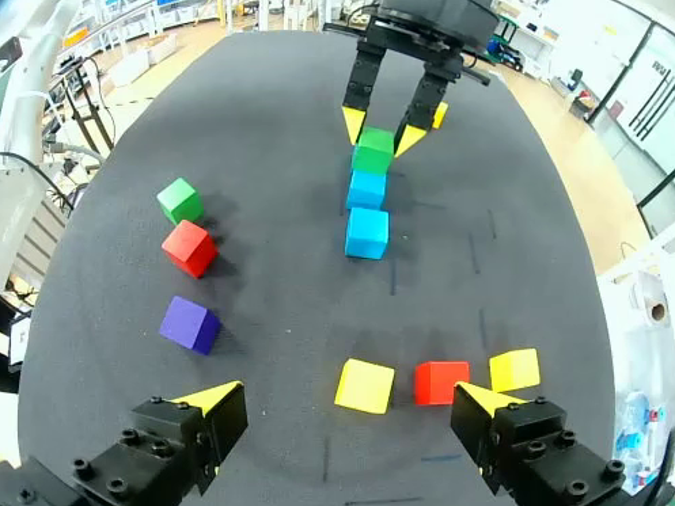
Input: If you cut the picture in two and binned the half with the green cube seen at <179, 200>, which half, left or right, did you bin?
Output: left
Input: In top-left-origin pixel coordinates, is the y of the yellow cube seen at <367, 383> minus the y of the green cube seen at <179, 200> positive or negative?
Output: positive
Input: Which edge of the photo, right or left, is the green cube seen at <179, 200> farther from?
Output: right
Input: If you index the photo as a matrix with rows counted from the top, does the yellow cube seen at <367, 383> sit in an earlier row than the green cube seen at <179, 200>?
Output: no
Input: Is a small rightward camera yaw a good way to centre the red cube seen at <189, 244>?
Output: no
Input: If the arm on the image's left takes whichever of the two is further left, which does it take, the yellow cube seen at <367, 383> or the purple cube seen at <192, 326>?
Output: the purple cube
